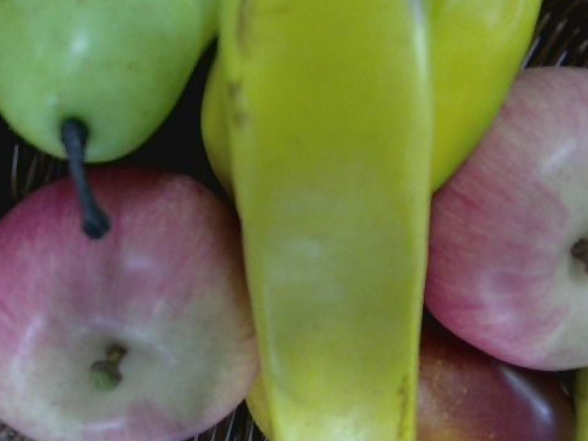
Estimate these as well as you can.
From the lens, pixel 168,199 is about 138 millimeters away.
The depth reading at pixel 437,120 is 122 millimeters.
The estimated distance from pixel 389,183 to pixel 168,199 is 67 millimeters.
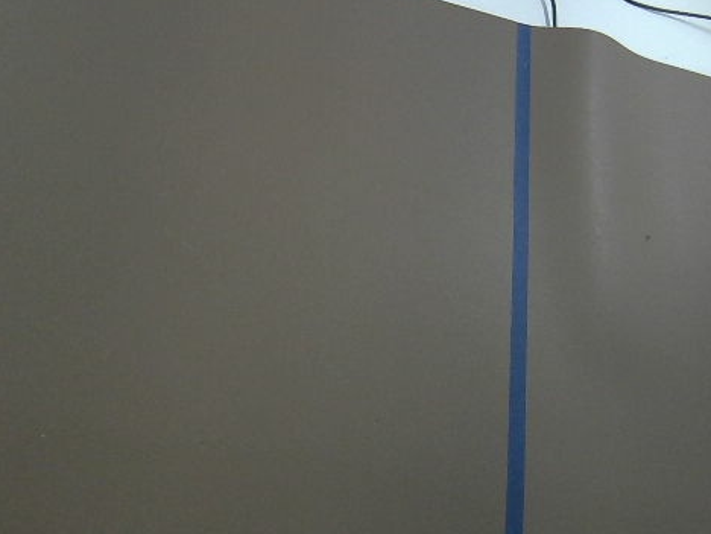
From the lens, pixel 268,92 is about 427 millimeters away.
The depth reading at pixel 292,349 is 372 millimeters.
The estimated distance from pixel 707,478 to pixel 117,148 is 381 millimeters.
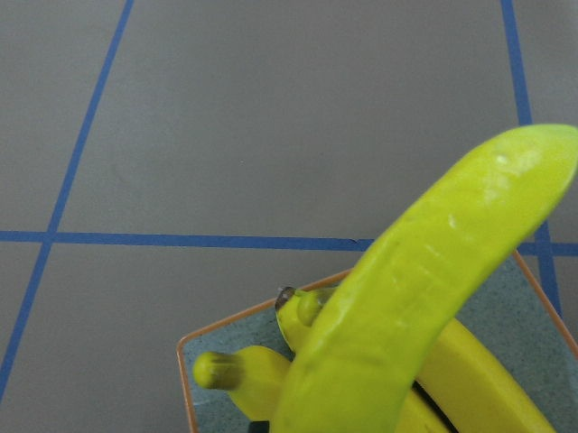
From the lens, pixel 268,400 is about 206 millimeters away.
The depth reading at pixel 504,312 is 237 millimeters.
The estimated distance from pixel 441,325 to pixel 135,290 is 262 millimeters.
